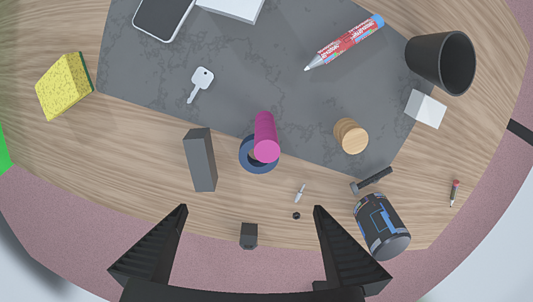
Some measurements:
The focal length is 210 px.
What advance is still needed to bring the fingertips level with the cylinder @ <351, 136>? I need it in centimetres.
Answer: 13.1 centimetres
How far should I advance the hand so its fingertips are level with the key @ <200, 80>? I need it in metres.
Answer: 0.162 metres
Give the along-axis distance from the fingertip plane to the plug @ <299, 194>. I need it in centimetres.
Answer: 16.0 centimetres
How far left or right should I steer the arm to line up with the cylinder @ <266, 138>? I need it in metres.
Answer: right by 0.012 metres
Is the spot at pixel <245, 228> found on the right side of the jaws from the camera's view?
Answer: nope
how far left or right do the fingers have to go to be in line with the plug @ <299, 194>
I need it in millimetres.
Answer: right by 67 millimetres
